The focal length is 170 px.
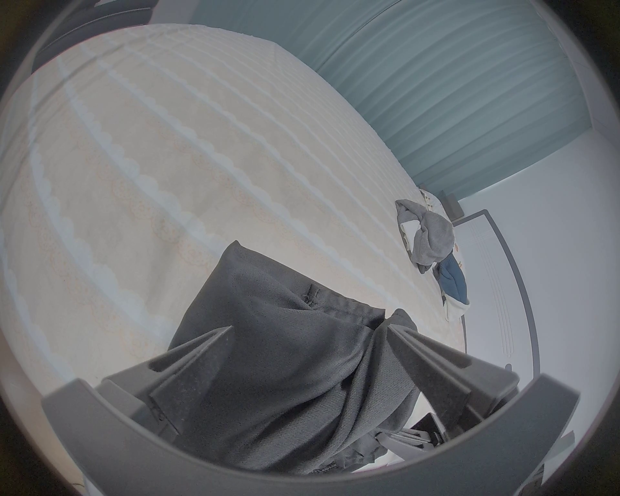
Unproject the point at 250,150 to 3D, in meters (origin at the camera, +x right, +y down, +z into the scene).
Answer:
(-0.075, -0.126, 0.191)

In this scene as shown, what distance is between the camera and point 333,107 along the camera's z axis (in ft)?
1.700

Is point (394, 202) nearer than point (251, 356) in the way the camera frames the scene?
No

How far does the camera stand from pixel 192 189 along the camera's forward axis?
131 mm

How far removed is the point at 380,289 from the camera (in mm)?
267

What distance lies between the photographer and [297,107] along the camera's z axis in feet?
1.074

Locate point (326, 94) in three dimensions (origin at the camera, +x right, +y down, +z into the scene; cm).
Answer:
(8.1, -68.3, 57.8)

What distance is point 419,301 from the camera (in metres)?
0.370

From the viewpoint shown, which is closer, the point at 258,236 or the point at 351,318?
the point at 258,236

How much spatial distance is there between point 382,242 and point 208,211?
12.23 inches

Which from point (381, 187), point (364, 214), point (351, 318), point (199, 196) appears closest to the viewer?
point (199, 196)

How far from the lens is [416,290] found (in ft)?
1.227

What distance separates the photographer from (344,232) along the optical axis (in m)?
0.254

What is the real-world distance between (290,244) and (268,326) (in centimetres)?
9.2

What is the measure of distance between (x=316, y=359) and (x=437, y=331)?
51.4 cm

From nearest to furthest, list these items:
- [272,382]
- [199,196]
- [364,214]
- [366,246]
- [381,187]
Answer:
[272,382] < [199,196] < [366,246] < [364,214] < [381,187]

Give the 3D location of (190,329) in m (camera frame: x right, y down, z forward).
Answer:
(-0.076, 0.053, 0.088)

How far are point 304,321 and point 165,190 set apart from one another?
0.546 feet

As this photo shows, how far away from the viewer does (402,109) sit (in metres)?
0.916

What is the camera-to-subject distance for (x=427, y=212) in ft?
1.465

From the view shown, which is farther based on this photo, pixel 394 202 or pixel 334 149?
pixel 394 202

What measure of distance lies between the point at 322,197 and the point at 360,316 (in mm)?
176

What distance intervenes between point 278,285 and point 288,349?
0.052 meters
